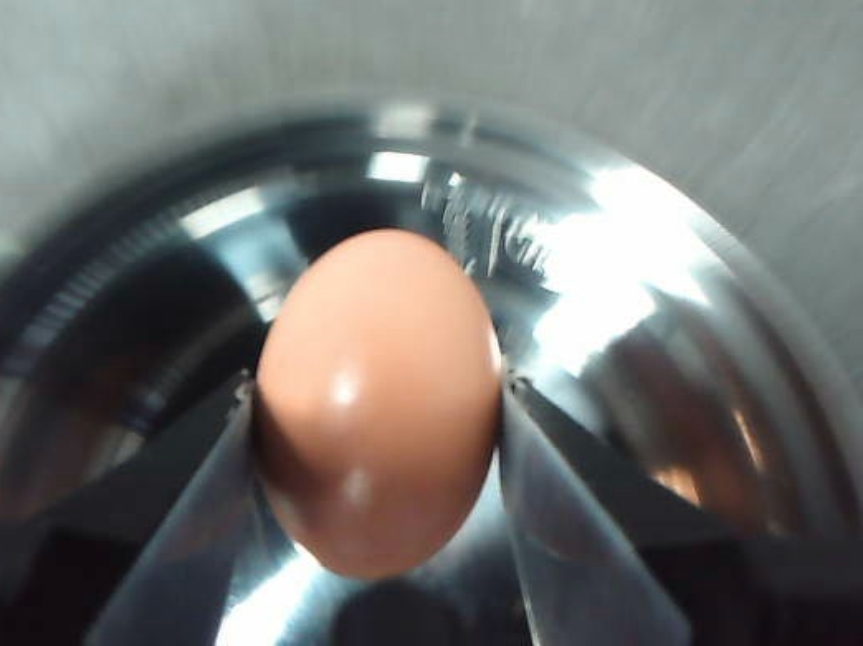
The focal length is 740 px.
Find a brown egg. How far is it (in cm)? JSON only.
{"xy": [379, 364], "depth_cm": 11.2}
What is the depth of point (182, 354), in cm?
22.4
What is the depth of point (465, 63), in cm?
38.1
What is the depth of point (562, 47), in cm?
37.9
